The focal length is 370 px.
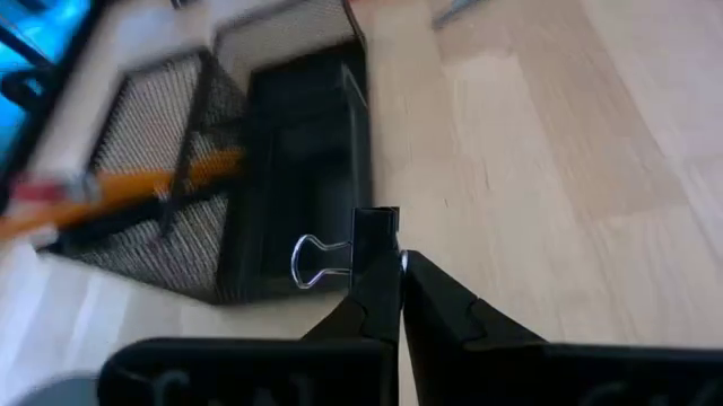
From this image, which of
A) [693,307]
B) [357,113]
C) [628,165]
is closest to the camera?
[693,307]

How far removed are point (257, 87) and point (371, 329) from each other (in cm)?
28.6

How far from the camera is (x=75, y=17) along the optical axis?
0.49 metres

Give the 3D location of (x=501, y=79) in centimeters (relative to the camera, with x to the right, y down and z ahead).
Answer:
(8.7, -8.1, 23.1)

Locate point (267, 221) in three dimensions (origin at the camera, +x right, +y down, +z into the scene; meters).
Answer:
(-0.054, 0.008, 0.204)

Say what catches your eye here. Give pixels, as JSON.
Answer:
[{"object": "black binder clip", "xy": [359, 252]}]

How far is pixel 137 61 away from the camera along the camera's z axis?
40.8cm

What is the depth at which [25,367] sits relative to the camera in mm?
254

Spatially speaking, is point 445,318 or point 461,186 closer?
point 445,318

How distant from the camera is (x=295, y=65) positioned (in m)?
0.30

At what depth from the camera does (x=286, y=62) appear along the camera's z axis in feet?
0.99

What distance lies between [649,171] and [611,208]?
0.03 m

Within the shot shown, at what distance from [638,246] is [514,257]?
53 millimetres

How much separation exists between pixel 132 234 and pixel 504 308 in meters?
0.17

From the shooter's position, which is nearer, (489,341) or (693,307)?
(489,341)

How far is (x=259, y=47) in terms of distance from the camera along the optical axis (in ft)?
0.93

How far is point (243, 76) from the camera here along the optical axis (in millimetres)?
300

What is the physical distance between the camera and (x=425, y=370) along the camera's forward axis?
7.7cm
